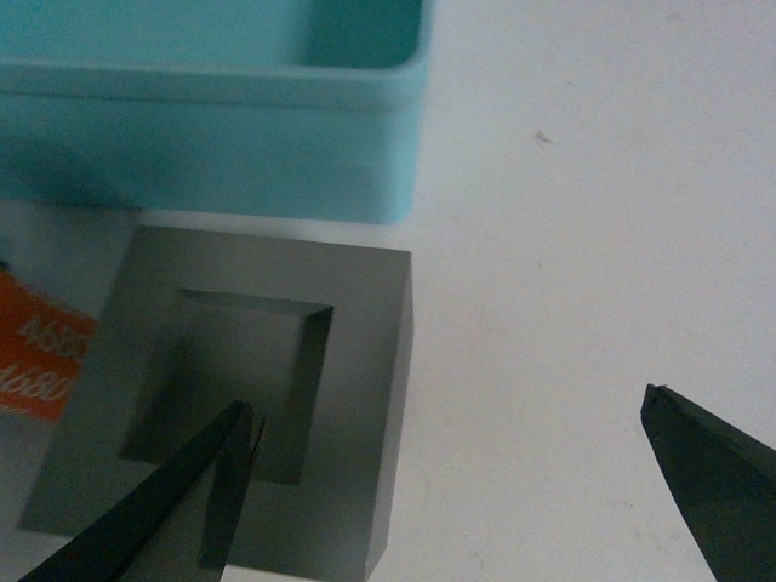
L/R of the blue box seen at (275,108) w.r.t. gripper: left
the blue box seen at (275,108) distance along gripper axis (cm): 8.6
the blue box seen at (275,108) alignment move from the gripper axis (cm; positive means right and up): -4.4, 4.5
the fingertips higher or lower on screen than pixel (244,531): higher
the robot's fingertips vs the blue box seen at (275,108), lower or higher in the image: lower
